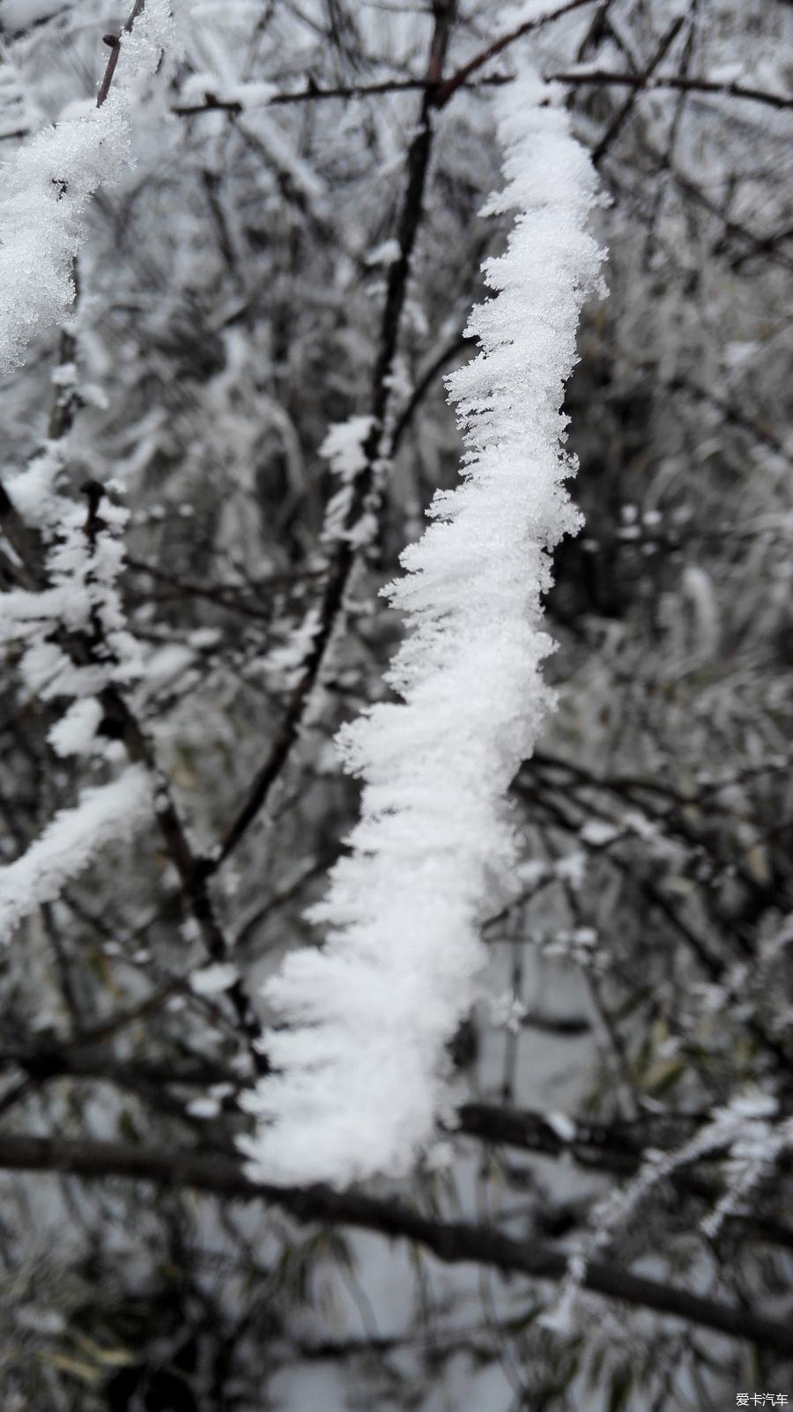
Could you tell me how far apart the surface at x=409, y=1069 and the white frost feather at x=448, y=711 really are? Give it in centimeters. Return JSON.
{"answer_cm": 5.0}
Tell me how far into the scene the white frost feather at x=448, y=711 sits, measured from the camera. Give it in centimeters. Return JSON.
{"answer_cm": 14.5}
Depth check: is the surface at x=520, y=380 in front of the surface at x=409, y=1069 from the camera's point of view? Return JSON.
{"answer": false}
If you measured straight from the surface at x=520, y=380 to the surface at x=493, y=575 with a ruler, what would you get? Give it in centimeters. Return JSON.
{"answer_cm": 3.7}
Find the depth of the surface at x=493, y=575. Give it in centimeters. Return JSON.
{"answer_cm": 15.8}
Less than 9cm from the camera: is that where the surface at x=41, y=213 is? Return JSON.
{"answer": false}
